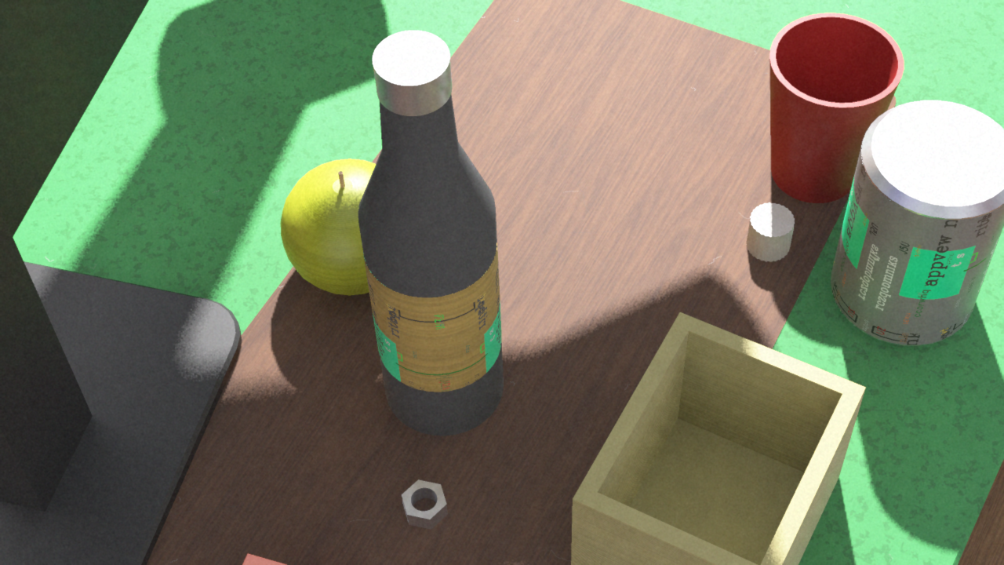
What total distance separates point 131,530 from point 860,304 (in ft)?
1.226

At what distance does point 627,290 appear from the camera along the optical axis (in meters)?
0.817

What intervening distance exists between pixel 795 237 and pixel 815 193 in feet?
0.090

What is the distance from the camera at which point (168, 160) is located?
88.1 centimetres

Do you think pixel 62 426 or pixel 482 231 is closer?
pixel 482 231

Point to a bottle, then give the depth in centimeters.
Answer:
(430, 249), 65.2 centimeters

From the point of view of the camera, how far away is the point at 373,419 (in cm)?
77.3

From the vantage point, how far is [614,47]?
92.6 centimetres

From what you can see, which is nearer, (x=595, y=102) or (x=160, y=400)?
(x=160, y=400)

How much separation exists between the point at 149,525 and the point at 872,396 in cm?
35.9

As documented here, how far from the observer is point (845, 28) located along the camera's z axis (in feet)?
2.678

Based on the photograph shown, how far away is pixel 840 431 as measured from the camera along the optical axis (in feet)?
2.201

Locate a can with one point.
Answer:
(920, 222)

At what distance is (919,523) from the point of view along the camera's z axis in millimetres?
731

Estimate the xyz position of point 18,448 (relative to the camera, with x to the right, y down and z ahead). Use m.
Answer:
(-0.217, 0.074, 0.695)

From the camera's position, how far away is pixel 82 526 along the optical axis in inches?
28.72

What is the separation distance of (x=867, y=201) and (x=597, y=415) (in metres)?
0.168

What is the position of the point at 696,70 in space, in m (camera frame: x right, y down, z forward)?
(0.115, -0.125, 0.913)
